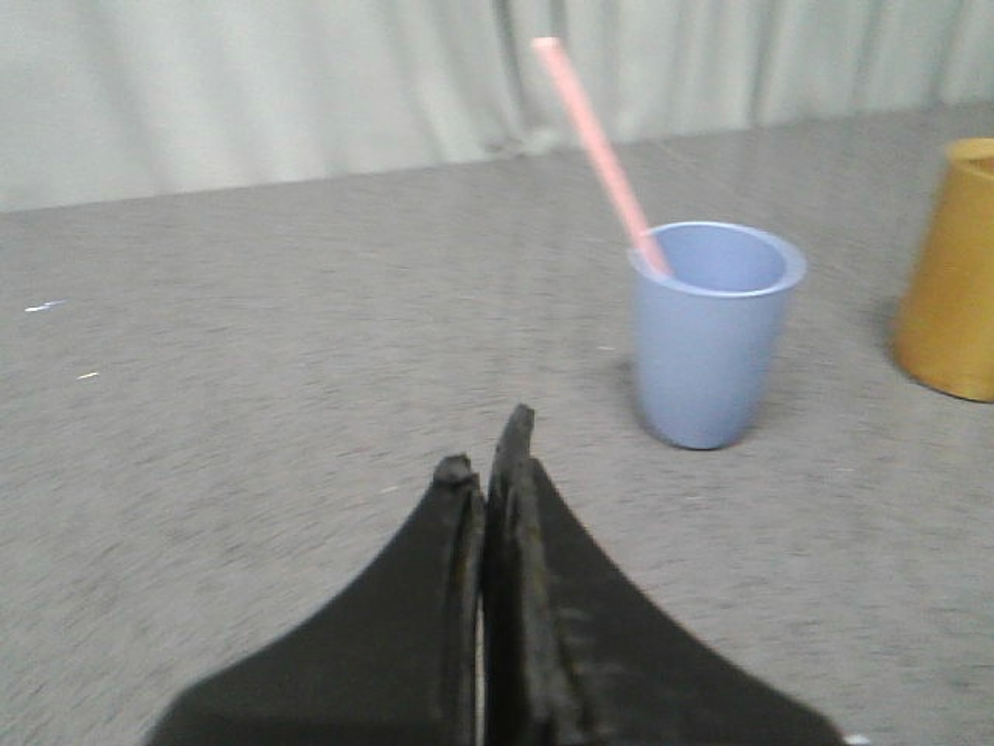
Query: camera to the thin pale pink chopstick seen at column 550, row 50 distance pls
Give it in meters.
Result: 0.339
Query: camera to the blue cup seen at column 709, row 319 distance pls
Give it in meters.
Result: 0.352
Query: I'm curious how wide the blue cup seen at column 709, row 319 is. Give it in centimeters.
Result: 7.1
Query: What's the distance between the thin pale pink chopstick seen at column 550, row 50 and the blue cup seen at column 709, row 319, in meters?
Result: 0.141
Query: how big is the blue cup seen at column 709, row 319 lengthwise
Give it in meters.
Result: 0.120
